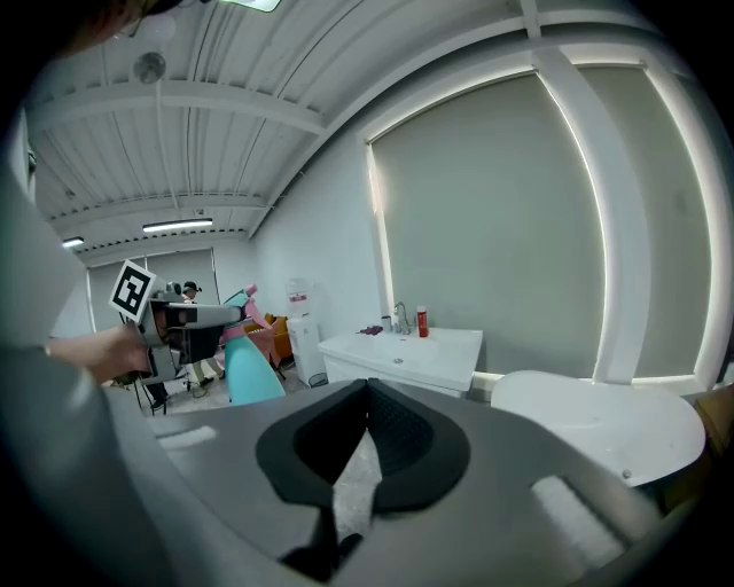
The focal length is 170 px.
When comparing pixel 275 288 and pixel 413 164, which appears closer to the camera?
pixel 413 164

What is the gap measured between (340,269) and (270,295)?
2.657 m

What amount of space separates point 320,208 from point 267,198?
157.7 cm

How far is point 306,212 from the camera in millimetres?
2030

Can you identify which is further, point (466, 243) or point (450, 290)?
point (450, 290)

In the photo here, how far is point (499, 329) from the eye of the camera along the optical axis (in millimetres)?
978

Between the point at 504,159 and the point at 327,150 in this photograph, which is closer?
the point at 504,159

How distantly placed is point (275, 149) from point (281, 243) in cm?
148.6

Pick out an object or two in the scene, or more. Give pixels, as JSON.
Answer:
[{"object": "bottle", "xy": [251, 373]}]

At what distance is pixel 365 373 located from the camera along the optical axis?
0.980 metres

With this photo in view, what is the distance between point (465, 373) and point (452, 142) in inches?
56.87

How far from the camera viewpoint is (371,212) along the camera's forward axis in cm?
137.8

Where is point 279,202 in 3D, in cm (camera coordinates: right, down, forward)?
(-152.4, -157.5, 259.6)

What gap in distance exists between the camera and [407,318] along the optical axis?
1458mm

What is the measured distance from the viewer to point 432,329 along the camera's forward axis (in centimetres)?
115.7

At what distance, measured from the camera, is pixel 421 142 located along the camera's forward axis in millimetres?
1058

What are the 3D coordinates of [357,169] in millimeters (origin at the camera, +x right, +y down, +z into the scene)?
(-95, -1128, 1370)

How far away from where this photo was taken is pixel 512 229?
0.831 metres
